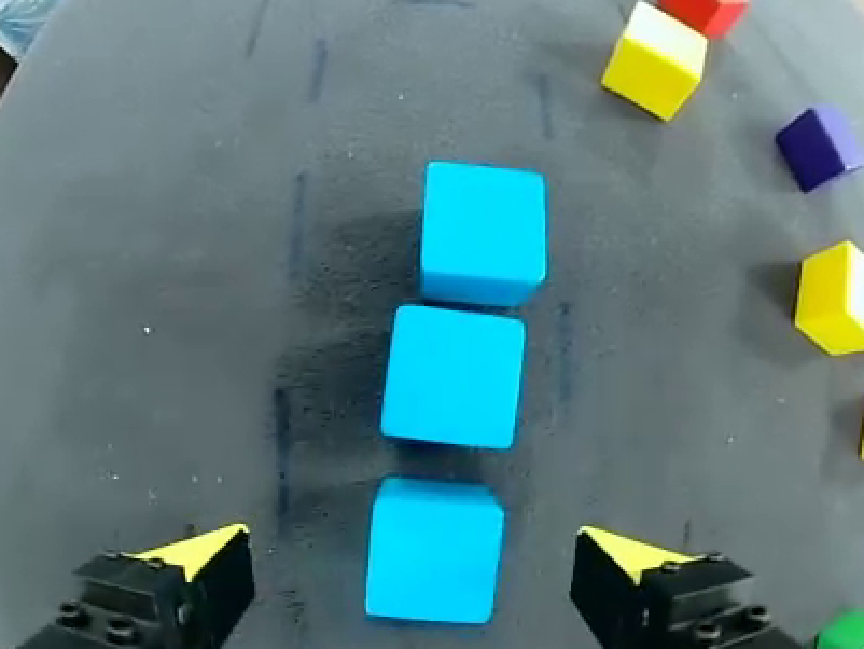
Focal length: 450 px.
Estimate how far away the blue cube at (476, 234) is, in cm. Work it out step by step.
True size ≈ 3.0 cm
Edges: (422, 231), (547, 238)
Size in pixels = √((547 − 422)² + (238 − 231)²) = 125 px
Depth = focal length × true size ÷ size in pixels = 450 × 3.0 ÷ 125 = 10.8 cm
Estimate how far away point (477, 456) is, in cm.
12.9
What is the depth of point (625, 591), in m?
0.074
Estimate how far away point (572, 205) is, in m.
0.135
